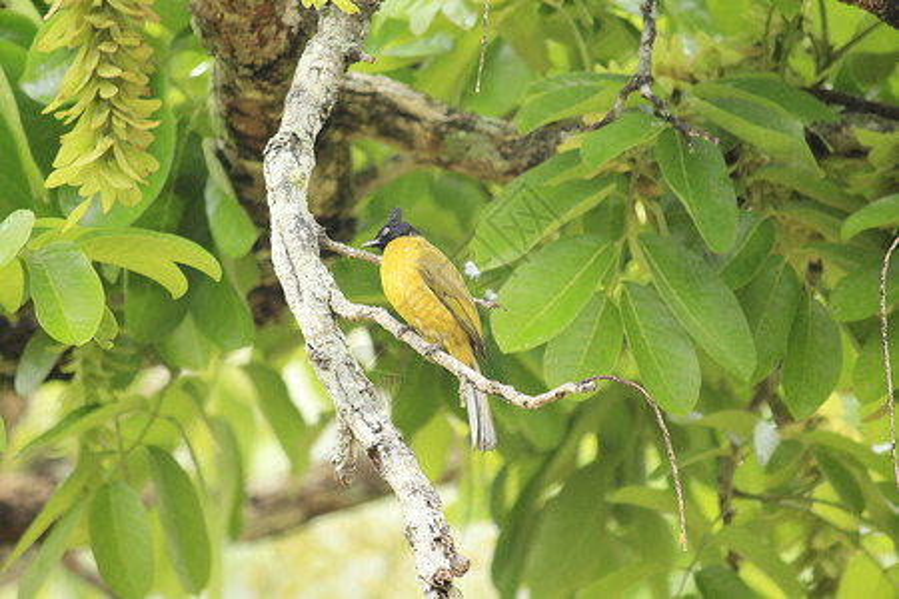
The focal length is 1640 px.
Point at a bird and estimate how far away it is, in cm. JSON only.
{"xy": [436, 310], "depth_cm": 106.2}
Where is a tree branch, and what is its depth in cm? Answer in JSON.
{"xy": [496, 386], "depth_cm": 88.9}
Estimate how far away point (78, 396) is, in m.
1.587
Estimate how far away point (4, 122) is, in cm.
139.2
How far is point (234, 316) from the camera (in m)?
1.571
